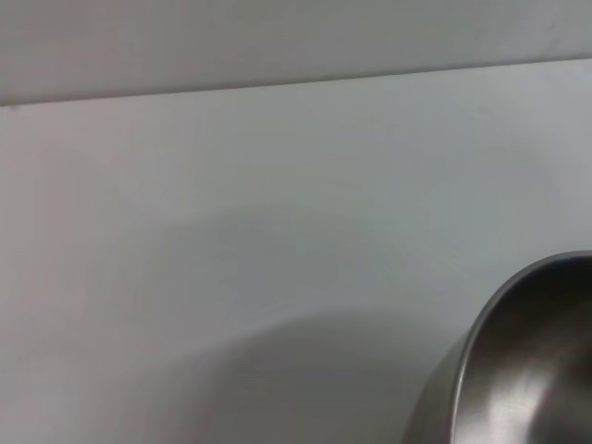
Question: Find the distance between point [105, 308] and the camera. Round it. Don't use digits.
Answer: twenty-nine centimetres

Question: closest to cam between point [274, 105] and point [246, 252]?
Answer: point [246, 252]

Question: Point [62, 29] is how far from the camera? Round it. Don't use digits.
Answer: thirty-two centimetres

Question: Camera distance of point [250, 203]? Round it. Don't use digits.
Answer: thirty-five centimetres

